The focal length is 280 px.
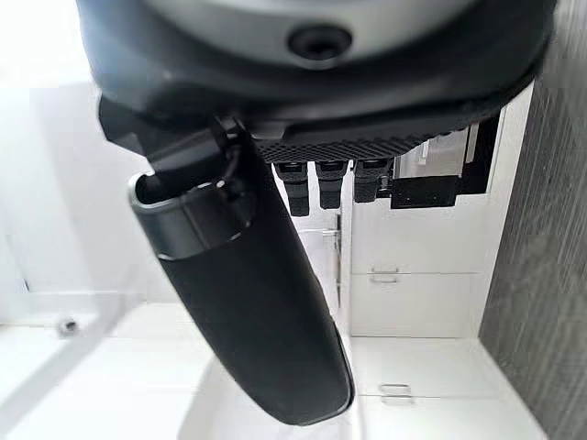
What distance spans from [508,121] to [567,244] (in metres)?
0.44

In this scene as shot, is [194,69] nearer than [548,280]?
Yes

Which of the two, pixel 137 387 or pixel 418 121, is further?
pixel 137 387

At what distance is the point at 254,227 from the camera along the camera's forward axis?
6.7cm

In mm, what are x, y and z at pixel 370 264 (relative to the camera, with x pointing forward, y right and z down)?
(1394, 390, 174)

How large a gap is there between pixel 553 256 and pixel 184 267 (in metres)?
1.30

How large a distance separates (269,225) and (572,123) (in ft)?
3.43

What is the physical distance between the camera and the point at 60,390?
118.5cm

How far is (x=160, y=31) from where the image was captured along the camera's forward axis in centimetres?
4.6

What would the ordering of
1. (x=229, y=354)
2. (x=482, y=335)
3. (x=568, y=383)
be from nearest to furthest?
(x=229, y=354) < (x=568, y=383) < (x=482, y=335)

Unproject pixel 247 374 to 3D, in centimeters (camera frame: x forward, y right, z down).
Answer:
(8.0, -1.3, 4.2)

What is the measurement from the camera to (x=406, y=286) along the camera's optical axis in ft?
4.76

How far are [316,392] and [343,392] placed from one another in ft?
0.04

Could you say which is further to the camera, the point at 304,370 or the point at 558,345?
the point at 558,345

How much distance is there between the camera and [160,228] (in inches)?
2.40

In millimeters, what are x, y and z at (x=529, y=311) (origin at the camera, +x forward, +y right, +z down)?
(1183, 1015, 348)

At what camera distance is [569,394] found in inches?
39.10

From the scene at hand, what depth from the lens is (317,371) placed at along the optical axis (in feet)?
0.27

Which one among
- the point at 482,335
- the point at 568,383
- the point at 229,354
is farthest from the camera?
the point at 482,335

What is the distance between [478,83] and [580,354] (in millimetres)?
1394

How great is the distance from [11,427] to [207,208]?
1617mm

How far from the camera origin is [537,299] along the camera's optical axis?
1.12m

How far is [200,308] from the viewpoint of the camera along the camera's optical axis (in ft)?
0.23
